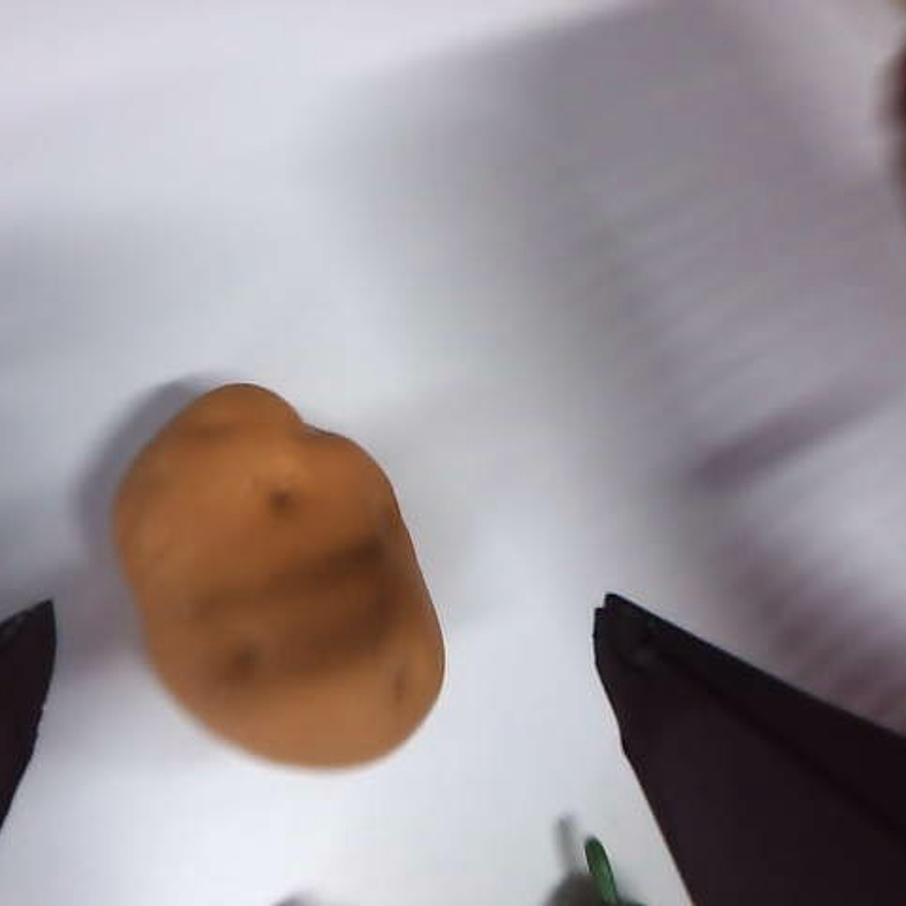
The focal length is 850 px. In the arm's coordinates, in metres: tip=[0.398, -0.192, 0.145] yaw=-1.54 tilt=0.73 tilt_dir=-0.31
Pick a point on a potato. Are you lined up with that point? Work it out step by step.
Potato: pixel (280, 576)
Going straight down, the gripper lands at: (254, 660)
Error right in the picture ≈ 0.006 m
Error up in the picture ≈ 0.018 m
Picture right, in the arm's axes = (cos(yaw), sin(yaw)) = (cos(-1.54), sin(-1.54)) = (0.031, -1.000)
Picture up, in the arm's axes = (-sin(yaw), cos(yaw)) = (1.000, 0.031)
Move = error right * picture right + error up * picture up = 0.006 * (0.031, -1.000) + 0.018 * (1.000, 0.031) = (0.018, -0.005) m
New position = tip + move = (0.398, -0.192) + (0.018, -0.005) = (0.416, -0.197) m
Length of the move = sqrt(0.018^2 + (-0.005)^2) = 0.019 m
Lined up (within 0.02 m)? 0.019 < 0.02, so yes
